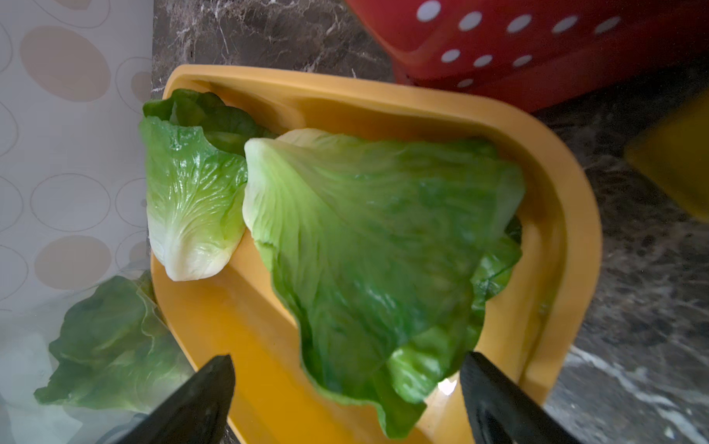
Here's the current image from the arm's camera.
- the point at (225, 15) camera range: 31 cm
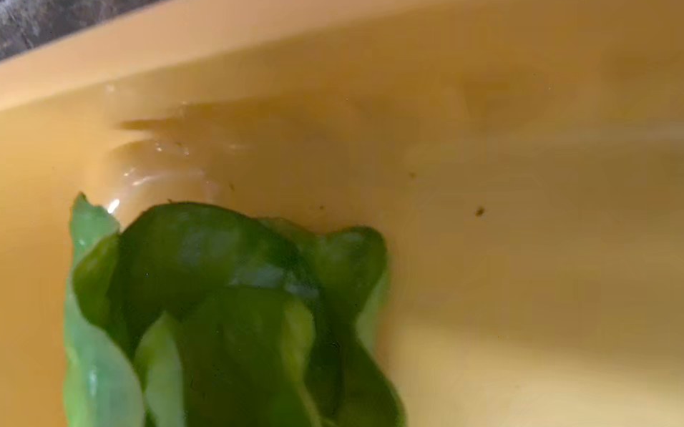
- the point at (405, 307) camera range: 13 cm
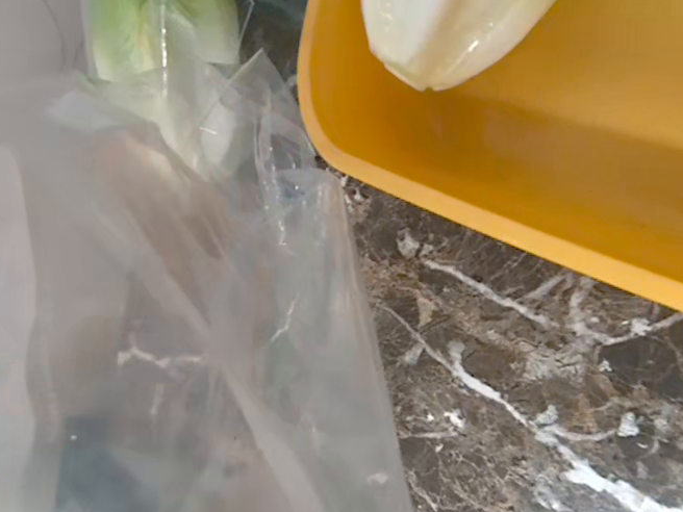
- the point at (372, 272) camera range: 40 cm
